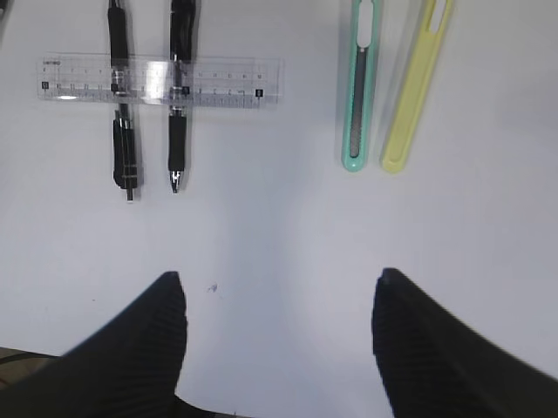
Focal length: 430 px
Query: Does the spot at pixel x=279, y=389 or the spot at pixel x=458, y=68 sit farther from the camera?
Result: The spot at pixel x=279, y=389
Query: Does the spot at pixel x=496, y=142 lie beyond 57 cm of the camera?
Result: No
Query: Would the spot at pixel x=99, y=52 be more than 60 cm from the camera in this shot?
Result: No
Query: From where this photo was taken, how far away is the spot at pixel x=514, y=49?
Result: 27.6 cm
